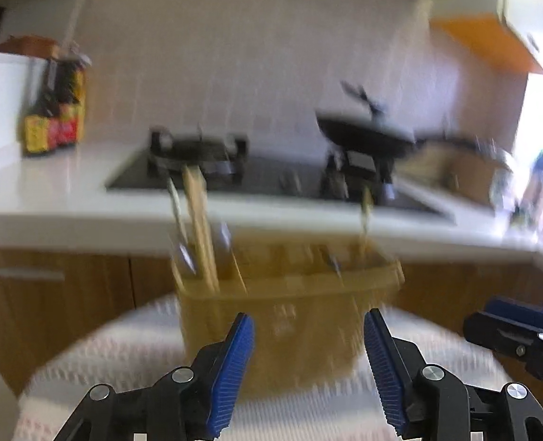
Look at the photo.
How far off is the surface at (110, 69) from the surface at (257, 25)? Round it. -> Going straight from the surface at (257, 25) to the surface at (110, 69) covers 47 cm.
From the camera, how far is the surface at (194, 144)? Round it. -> From where the picture was taken, the surface at (194, 144) is about 60 cm away.
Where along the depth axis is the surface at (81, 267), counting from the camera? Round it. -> The camera is separated from the surface at (81, 267) by 34 cm.
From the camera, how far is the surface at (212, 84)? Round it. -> In camera coordinates, the surface at (212, 84) has a depth of 81 cm.
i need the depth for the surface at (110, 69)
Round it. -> The surface at (110, 69) sits 71 cm from the camera.
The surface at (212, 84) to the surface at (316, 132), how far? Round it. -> The Euclidean distance from the surface at (212, 84) to the surface at (316, 132) measures 38 cm.
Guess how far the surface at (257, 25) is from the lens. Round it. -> The distance from the camera to the surface at (257, 25) is 77 cm.
